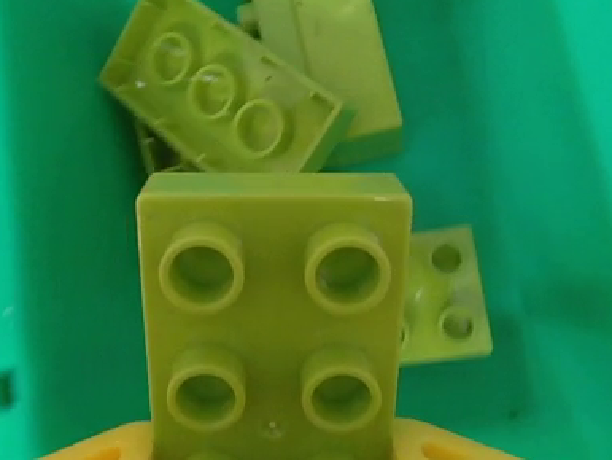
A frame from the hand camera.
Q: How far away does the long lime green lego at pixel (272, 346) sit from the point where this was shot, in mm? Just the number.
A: 78
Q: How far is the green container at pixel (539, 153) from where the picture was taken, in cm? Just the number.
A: 13.0
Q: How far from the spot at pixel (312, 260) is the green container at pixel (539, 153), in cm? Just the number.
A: 7.6
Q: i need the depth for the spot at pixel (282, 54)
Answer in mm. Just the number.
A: 155
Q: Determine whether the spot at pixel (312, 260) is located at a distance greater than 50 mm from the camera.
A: yes
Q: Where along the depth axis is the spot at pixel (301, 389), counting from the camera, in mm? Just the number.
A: 78
